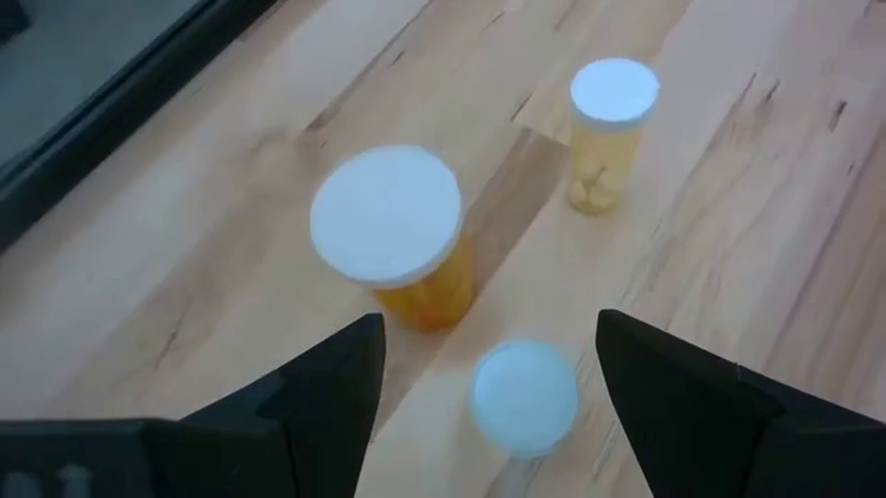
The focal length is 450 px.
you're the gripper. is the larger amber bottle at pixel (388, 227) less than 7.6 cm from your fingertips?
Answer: yes
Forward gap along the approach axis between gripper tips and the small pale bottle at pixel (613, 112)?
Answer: 4.7 cm
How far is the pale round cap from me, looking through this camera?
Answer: 10.7 cm
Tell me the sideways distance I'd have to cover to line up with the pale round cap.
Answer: 0.8 cm right
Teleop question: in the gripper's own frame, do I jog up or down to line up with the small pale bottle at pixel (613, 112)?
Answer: up
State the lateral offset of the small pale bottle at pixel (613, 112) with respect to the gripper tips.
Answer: 4.1 cm right
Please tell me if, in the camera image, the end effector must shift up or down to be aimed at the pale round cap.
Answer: down
